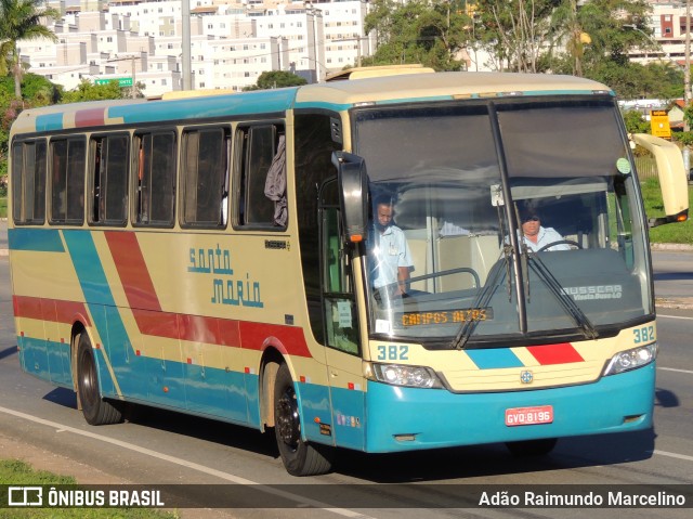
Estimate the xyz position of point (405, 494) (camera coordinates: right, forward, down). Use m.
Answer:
(0.41, 10.04, 1.64)

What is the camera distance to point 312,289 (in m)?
10.5

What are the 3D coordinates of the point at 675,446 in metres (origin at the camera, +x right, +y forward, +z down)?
(2.59, 11.38, 1.48)

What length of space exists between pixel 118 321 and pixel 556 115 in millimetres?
5520

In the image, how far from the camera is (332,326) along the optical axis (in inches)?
401

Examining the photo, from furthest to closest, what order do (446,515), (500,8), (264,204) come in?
(500,8), (264,204), (446,515)

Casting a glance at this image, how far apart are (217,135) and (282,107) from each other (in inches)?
49.0

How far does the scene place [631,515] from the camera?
902cm

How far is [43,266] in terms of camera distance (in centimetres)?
1562

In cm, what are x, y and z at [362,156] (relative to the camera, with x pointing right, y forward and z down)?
(11, 977, -70)

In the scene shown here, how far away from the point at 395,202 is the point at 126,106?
5.13 metres

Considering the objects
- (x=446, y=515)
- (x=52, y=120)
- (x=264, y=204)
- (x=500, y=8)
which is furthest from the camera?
(x=500, y=8)

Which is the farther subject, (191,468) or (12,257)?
(12,257)

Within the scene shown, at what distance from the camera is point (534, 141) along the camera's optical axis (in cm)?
1009

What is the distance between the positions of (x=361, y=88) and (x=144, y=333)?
14.1 feet

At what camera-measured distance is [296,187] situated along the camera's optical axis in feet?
35.2

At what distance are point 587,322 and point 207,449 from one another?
4.26 metres

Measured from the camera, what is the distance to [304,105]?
35.1 ft

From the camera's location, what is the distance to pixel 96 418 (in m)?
14.7

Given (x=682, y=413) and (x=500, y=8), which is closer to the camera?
(x=682, y=413)

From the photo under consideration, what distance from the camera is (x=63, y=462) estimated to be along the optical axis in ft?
38.6

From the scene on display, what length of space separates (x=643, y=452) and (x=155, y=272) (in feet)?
15.4
